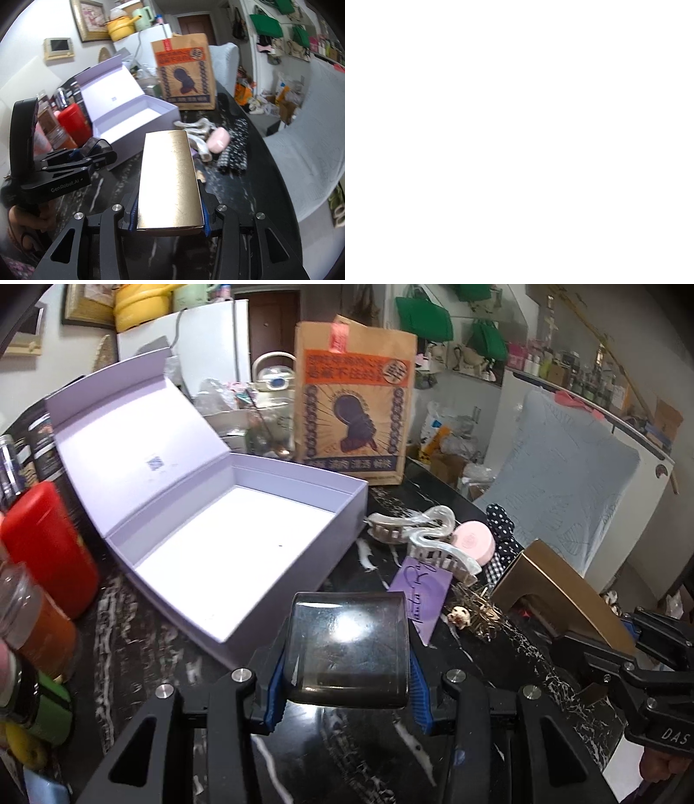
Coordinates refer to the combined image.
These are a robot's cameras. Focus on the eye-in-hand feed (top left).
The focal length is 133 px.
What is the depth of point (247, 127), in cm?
28.7
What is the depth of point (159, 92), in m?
0.53
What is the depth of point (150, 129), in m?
0.30
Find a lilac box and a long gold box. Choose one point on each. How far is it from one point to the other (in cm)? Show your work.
Lilac box: pixel (131, 122), depth ~ 44.3 cm
Long gold box: pixel (168, 178), depth ~ 10.1 cm
Offset across the image ~ 17.1 cm
Depth offset = 44.3 - 10.1 = 34.2 cm
Distance = sqrt(offset across the image**2 + depth offset**2) = sqrt(17.1**2 + 34.2**2) = 38.2 cm
